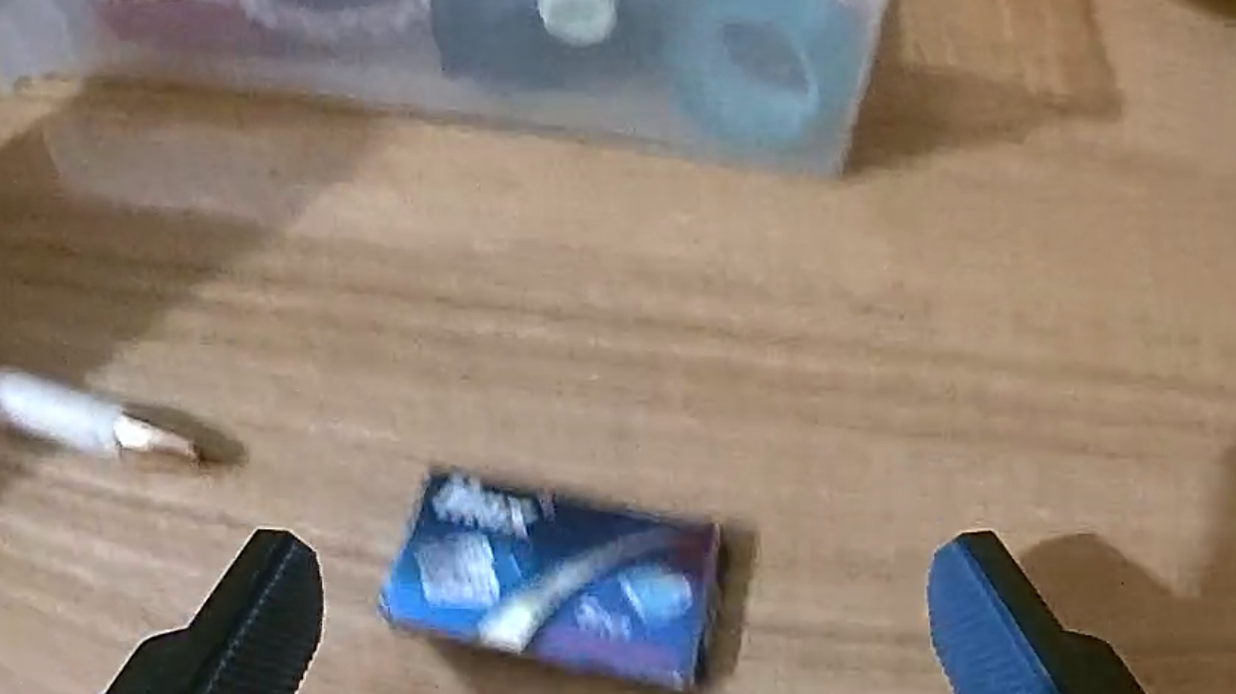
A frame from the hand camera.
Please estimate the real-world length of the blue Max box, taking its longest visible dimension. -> 0.049 meters.
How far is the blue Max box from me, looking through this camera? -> 0.132 meters.
